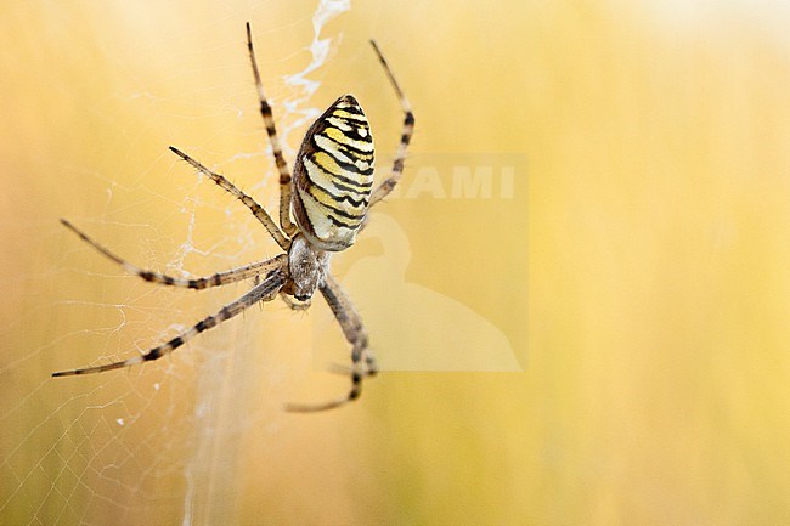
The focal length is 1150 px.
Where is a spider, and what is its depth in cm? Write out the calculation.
Location: (300, 238)
Endpoints: (111, 369), (399, 85)
Size in pixels = √((399 - 111)² + (369 - 85)²) = 404 px
Actual size ≈ 3.6 cm
Depth = focal length · actual size / size in pixels = 1150 · 3.6 / 404 = 10.2 cm
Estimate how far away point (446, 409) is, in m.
0.124
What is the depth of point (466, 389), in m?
0.125
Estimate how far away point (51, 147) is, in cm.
10.4
